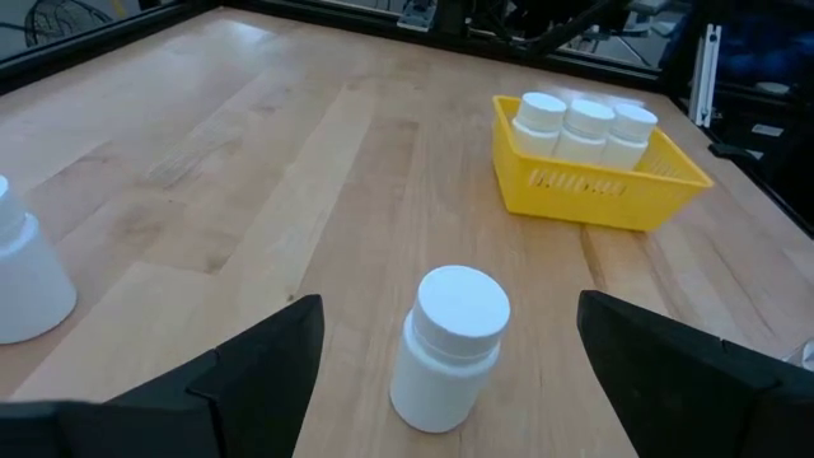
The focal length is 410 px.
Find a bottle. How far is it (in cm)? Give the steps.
Pixel: (455, 319)
Opposite edges: (402, 337), (494, 362)
Apparent span = sqrt((494 - 402)**2 + (362 - 337)**2) = 95 px
Actual span ~ 3.7 cm
Distance from the camera = focal length * actual span / apparent span = 410 * 3.7 / 95 = 16.0 cm
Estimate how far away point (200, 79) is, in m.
0.412
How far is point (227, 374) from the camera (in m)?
0.065
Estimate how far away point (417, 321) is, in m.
0.155
